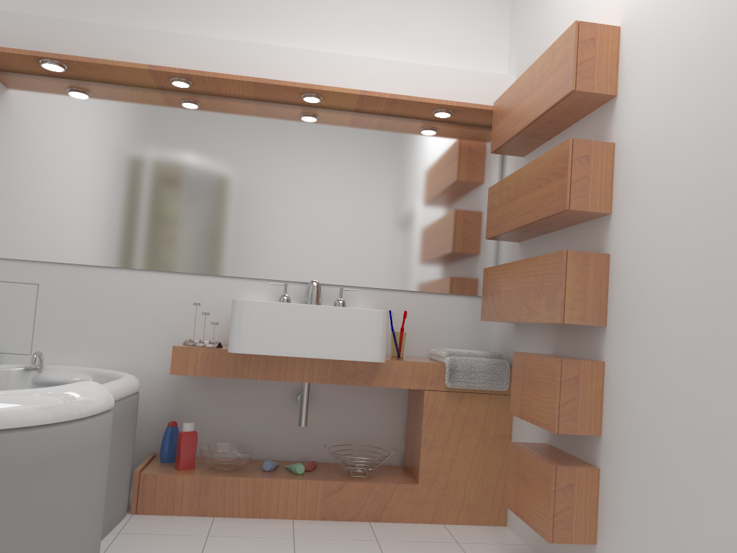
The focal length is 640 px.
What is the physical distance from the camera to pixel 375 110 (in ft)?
10.5

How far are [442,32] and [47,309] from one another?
2403mm

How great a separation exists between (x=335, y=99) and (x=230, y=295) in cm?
108

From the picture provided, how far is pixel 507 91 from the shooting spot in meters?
2.84

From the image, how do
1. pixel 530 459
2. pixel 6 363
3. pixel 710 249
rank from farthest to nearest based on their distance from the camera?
1. pixel 6 363
2. pixel 530 459
3. pixel 710 249

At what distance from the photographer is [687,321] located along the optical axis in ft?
5.61

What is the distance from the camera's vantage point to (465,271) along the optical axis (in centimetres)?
327

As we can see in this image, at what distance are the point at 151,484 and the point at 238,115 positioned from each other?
5.77 feet

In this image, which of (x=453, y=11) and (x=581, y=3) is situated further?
(x=453, y=11)

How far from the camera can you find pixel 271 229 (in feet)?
10.4

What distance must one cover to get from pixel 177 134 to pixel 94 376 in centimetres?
121

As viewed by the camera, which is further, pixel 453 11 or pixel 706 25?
pixel 453 11

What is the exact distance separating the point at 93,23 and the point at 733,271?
2.84 meters

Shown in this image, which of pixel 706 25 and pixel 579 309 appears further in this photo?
pixel 579 309

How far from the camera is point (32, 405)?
1.45 metres

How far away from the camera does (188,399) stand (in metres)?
3.06

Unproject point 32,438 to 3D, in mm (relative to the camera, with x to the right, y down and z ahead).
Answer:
(-759, 365, 1443)

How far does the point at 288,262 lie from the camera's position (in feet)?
10.4

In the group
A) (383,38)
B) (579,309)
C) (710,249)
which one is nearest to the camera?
(710,249)

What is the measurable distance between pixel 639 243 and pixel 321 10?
82.8 inches

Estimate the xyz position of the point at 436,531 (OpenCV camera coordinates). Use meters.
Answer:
(0.29, 1.09, 2.74)

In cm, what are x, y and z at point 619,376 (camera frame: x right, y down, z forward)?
(80, 32, 203)

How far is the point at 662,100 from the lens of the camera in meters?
1.91
